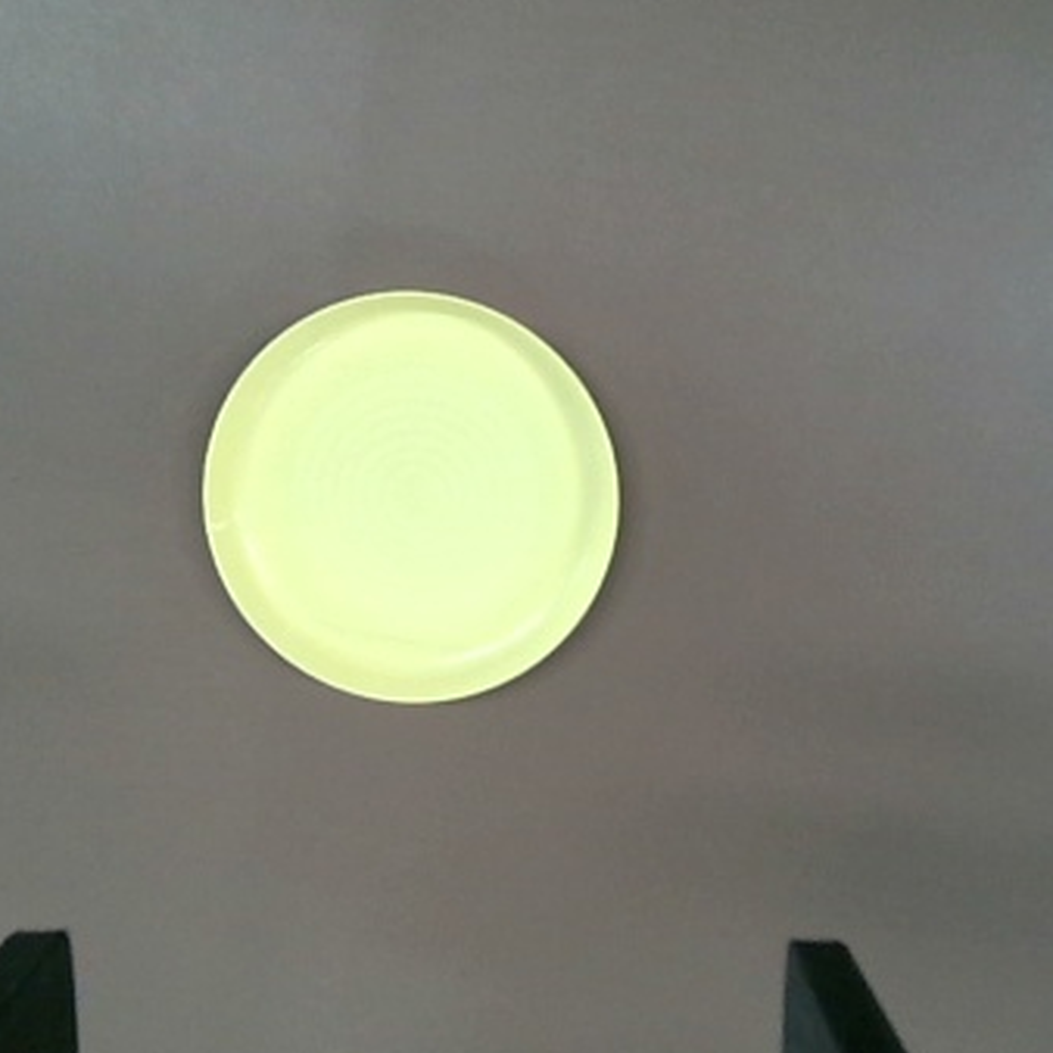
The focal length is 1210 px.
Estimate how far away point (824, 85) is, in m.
0.520
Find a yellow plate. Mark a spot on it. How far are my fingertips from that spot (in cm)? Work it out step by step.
Where the fingertips would meet: pixel (442, 970), depth ≈ 16.4 cm
Yellow plate: pixel (406, 471), depth ≈ 54.8 cm
Ahead = object depth - fingertip depth = 54.8 - 16.4 = 38.4 cm
Right of the fingertips ≈ -4.1 cm
Down from the fingertips ≈ -8.7 cm
Straight-line distance = √(ahead² + right² + down²) = √(38.4² + (-4.1)² + (-8.7)²) = 39.6 cm
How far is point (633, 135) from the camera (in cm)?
52.6
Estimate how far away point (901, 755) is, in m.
0.571
